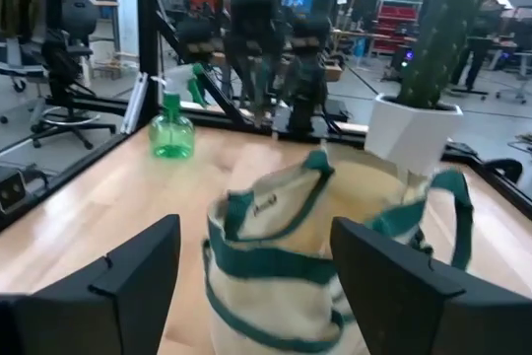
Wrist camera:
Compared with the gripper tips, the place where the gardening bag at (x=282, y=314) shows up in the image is lower.
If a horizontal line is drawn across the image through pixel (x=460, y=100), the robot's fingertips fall below it.
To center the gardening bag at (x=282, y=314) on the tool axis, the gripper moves 1.8 cm right and 7.4 cm down.
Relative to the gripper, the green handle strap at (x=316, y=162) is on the right.
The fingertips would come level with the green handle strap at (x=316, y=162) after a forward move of 16.9 cm.
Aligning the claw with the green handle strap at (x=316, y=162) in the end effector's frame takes 6.5 cm right and 3.1 cm down.
